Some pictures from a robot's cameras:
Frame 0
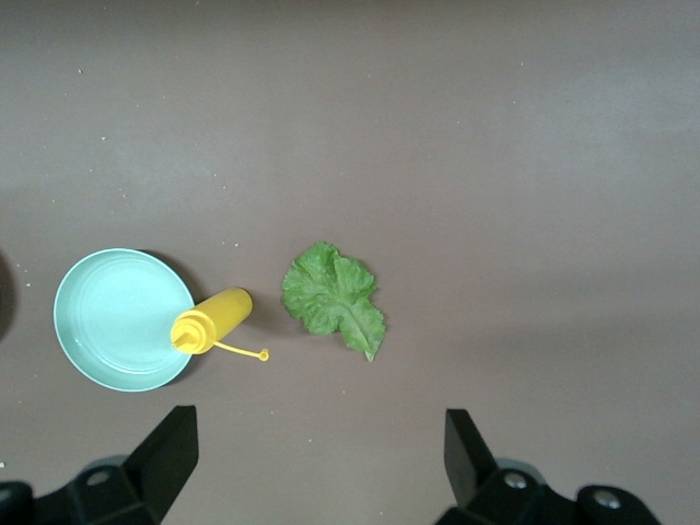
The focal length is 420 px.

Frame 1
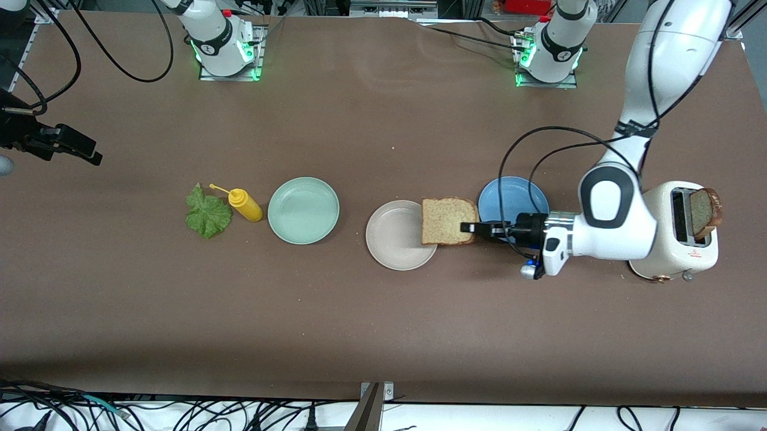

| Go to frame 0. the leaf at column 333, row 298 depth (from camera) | 55.6 cm. |
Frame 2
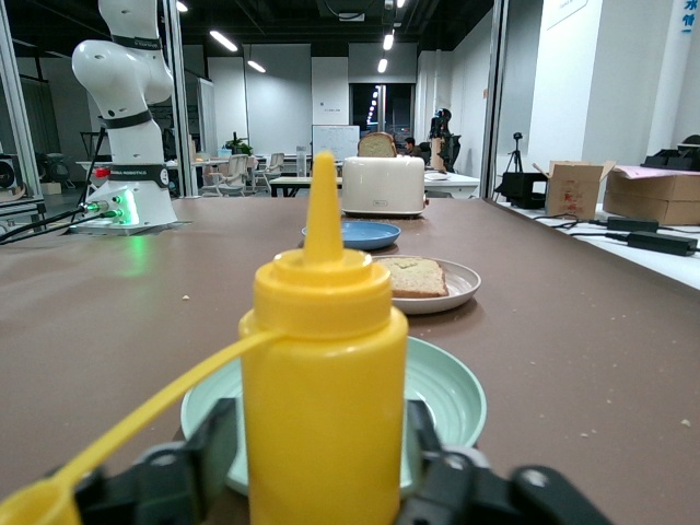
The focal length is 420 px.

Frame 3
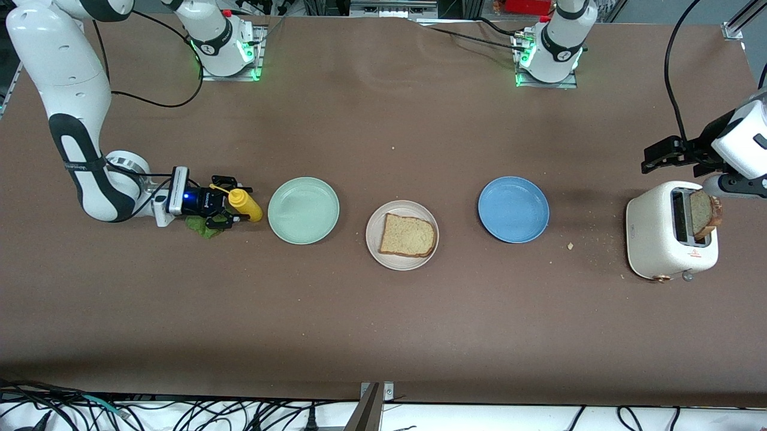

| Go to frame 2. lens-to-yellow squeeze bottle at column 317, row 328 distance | 9.7 cm. |
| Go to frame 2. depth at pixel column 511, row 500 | 10.3 cm. |
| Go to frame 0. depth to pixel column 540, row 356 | 56.3 cm. |
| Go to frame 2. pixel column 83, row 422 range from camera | 28.9 cm. |
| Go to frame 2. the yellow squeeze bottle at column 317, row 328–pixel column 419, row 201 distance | 111.5 cm. |
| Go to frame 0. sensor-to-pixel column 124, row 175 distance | 56.1 cm. |
